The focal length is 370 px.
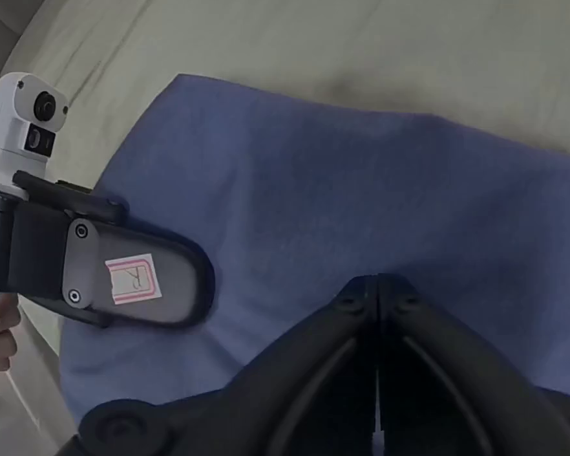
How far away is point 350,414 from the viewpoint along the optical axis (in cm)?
8.4

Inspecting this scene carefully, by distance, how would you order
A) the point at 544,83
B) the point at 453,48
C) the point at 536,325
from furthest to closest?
1. the point at 453,48
2. the point at 544,83
3. the point at 536,325

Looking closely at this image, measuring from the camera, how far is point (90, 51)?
34.1cm

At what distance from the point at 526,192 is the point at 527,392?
7.7 cm

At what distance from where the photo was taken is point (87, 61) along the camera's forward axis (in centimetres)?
33.7

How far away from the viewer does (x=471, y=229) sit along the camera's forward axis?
4.41 inches

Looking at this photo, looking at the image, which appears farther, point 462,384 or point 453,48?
point 453,48

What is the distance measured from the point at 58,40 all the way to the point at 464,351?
574 mm

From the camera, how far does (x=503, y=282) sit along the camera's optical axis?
0.11m

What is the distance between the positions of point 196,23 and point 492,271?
26.6 cm

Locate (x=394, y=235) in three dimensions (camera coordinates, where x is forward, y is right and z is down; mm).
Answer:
(125, 38, 3)

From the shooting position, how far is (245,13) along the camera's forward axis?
0.23 m

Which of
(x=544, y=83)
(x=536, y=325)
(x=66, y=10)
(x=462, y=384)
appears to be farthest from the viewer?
(x=66, y=10)

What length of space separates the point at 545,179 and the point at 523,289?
0.126 feet

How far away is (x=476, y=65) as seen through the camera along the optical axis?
0.14 metres

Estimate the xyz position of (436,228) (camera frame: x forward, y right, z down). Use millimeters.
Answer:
(118, 51, 2)

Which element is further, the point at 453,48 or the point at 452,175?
the point at 453,48

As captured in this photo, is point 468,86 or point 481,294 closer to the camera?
point 481,294

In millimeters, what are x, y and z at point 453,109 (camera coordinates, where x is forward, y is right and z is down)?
(147, 76, -52)

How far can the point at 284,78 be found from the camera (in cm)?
19.7

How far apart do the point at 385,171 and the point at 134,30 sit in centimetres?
30.1

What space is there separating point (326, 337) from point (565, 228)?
0.09 meters

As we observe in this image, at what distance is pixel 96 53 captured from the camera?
1.083ft
